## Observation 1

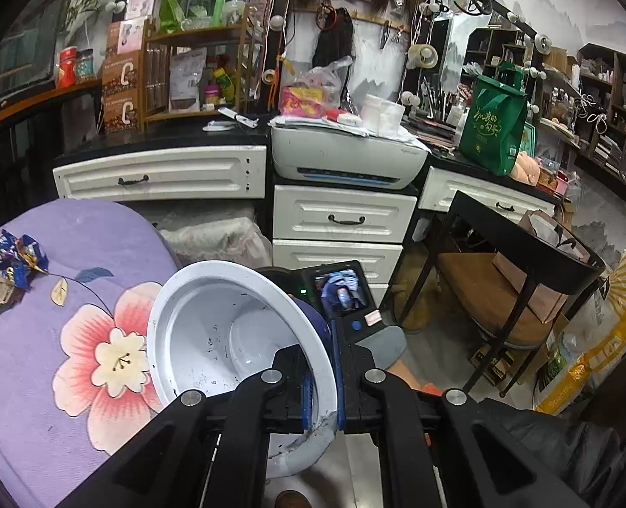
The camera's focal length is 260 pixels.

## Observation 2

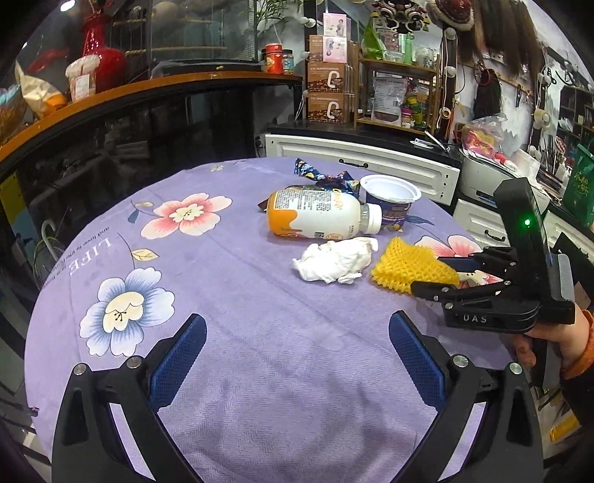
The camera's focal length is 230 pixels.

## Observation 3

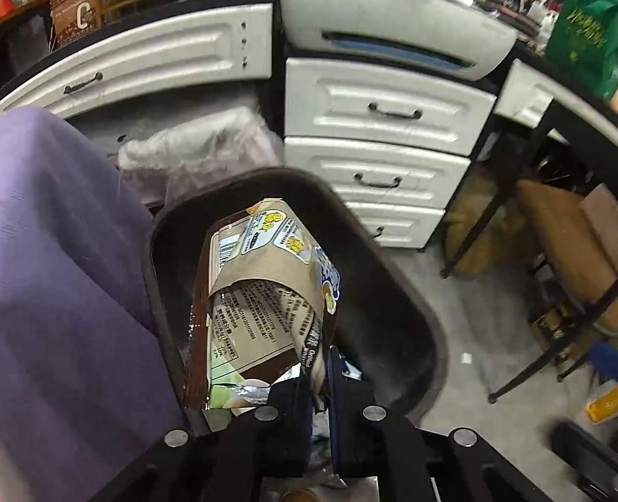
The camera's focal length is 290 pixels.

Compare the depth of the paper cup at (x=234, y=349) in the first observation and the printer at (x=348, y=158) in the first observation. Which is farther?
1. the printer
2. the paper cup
1. the printer
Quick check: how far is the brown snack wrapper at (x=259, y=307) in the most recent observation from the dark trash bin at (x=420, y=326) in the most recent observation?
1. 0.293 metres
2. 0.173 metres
2. 0.173 metres
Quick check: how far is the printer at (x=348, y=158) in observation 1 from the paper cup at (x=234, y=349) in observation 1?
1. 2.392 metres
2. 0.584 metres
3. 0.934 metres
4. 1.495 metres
2. 0.584 metres
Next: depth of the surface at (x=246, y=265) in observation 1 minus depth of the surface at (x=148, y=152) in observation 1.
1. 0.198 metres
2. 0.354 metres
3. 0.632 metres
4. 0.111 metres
1. 0.198 metres
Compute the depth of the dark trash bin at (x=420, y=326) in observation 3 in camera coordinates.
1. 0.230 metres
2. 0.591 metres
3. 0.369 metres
1. 0.230 metres
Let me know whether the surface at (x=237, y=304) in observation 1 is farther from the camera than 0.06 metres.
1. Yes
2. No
1. Yes
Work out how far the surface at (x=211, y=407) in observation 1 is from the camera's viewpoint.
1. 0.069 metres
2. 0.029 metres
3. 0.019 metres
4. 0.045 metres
1. 0.069 metres
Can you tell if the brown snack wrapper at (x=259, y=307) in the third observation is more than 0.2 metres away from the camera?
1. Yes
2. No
2. No
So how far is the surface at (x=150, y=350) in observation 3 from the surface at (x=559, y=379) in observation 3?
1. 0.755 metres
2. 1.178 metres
2. 1.178 metres
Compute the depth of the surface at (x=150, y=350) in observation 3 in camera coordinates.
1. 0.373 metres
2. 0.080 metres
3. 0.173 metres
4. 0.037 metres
3. 0.173 metres
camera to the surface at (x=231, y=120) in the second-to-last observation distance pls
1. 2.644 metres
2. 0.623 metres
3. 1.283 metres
3. 1.283 metres
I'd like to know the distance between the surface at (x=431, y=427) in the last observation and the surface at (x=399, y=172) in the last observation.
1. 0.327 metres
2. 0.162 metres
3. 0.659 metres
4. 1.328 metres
3. 0.659 metres
